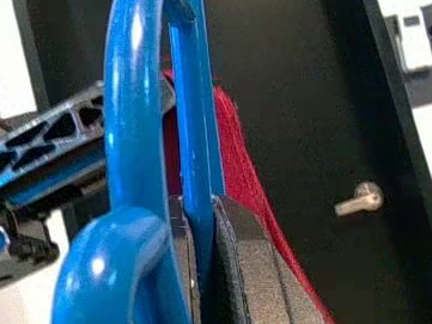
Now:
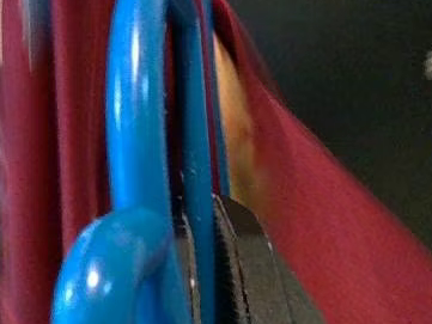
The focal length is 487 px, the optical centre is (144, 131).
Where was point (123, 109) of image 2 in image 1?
moved
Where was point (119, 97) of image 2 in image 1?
moved
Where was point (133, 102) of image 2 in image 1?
moved
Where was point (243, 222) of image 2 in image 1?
on the gripper
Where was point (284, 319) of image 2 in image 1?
on the gripper
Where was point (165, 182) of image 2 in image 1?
on the gripper
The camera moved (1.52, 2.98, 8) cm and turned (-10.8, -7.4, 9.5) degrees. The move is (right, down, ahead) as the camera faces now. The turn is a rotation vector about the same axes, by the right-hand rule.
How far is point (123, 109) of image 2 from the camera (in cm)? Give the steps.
In image 1: it moved, so can't triangulate
Depth by eye ≈ 6.6 cm
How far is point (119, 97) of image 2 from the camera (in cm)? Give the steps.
In image 1: it moved, so can't triangulate
Depth by eye ≈ 6.7 cm
